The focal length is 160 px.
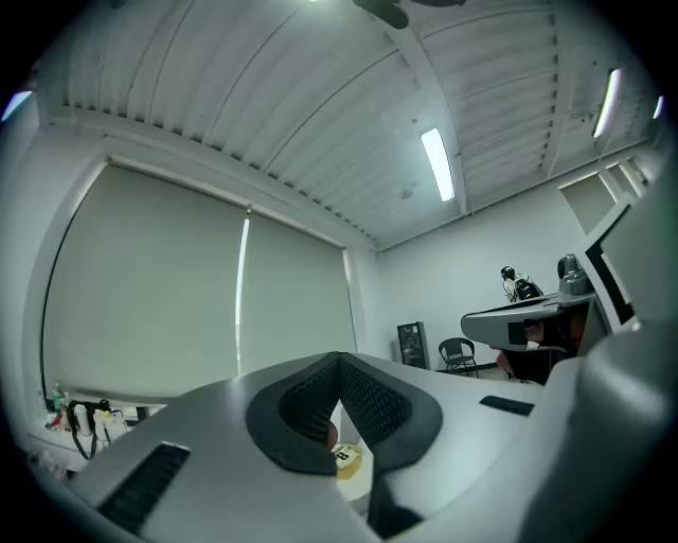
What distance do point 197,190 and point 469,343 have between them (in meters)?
4.209

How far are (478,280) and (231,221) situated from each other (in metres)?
3.775

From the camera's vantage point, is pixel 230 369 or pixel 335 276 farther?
pixel 335 276

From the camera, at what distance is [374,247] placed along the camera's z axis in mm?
3491

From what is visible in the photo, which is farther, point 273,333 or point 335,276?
point 335,276

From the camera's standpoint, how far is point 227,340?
113.0cm

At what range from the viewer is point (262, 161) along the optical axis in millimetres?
1520

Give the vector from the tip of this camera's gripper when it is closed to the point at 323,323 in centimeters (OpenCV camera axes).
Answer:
(-19.6, 64.7, 194.5)

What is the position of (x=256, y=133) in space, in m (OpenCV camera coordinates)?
(-0.807, -1.380, 1.195)

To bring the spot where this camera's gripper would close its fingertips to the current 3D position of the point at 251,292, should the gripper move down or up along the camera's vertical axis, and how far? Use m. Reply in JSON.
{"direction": "down", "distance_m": 0.155}

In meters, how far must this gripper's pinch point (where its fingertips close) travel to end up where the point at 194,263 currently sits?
1.616

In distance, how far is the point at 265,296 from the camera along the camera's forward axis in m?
1.576

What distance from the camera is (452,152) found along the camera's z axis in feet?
4.498

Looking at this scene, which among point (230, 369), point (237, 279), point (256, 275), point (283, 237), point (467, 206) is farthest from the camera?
point (467, 206)

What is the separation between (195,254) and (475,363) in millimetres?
3953

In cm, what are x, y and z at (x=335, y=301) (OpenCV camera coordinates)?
(-3.9, 46.0, 237.9)

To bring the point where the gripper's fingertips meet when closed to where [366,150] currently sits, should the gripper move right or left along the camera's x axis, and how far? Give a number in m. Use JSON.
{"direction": "right", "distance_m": 0.312}

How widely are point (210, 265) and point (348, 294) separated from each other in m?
2.021

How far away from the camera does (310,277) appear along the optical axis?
215.6 cm

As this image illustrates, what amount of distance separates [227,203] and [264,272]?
2.974 feet

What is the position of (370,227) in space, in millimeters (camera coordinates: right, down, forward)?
(638, -865, 3053)

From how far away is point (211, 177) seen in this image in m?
1.276

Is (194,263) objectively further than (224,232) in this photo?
No

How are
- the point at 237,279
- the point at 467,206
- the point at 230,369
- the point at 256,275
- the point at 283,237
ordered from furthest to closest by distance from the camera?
the point at 467,206 > the point at 283,237 > the point at 256,275 > the point at 237,279 > the point at 230,369

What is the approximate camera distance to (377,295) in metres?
3.045

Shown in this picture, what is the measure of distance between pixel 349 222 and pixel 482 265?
8.391ft

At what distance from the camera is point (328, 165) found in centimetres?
171.5
